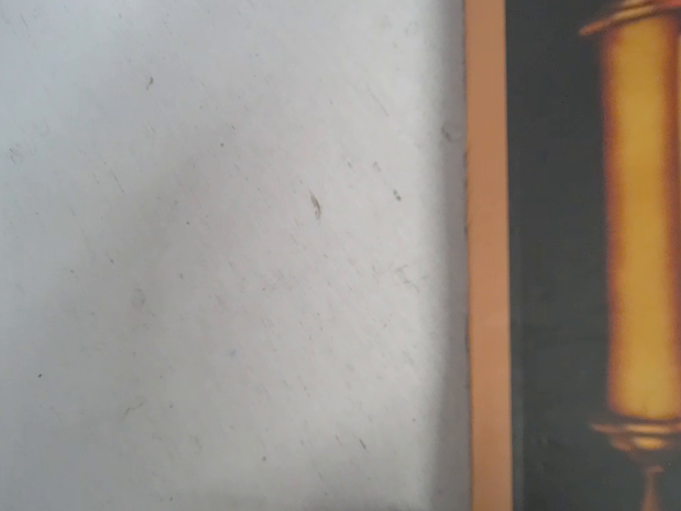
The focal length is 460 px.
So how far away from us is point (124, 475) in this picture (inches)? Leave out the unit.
4.7
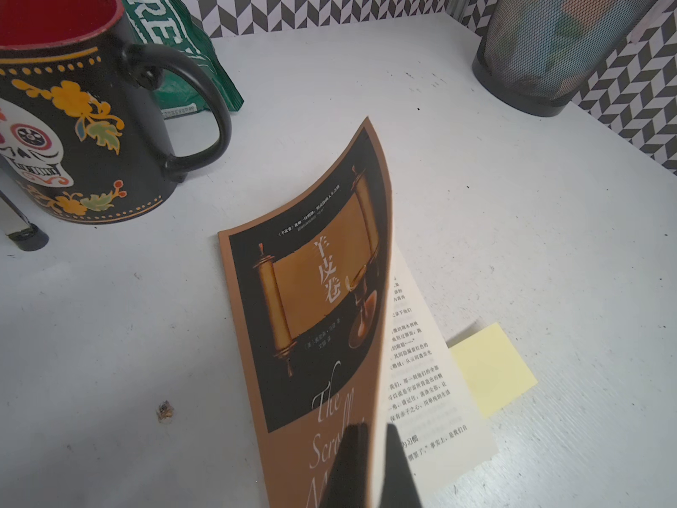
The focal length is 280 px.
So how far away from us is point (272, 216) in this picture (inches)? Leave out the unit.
9.9
